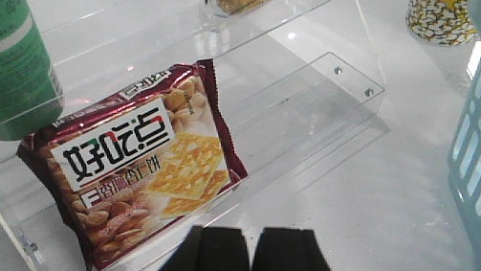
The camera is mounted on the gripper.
Q: If this photo were mirrored horizontally, would the green bottle near (0, 78) appear to the left or right of the brown-red biscuit packet near (149, 149)?
A: right
Q: A curtain drawn sideways across the camera's view hides the brown-red biscuit packet near (149, 149) sooner than the green bottle near (0, 78). Was it drawn from the left or right?
A: right
